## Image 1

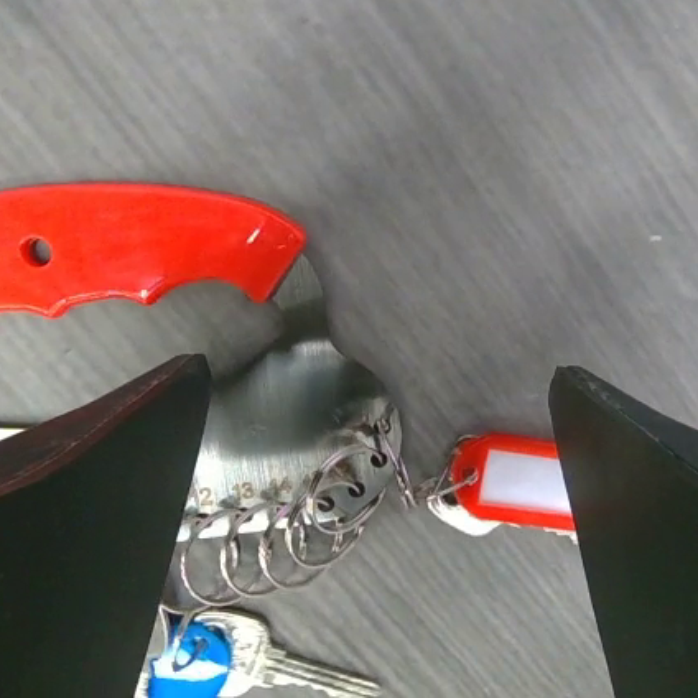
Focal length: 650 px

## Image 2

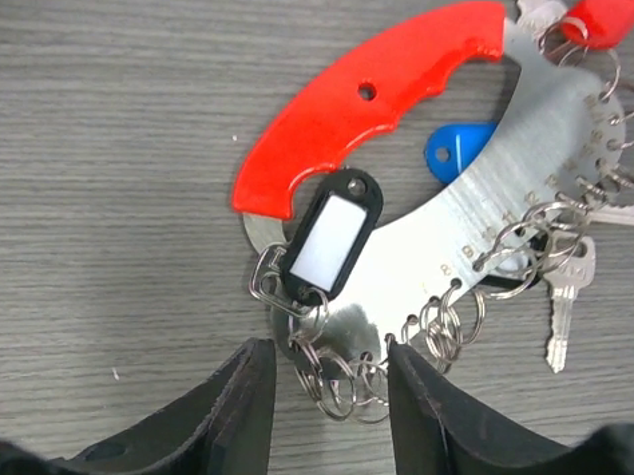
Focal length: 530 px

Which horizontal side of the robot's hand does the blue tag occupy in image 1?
left
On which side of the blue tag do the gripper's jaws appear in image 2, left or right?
left
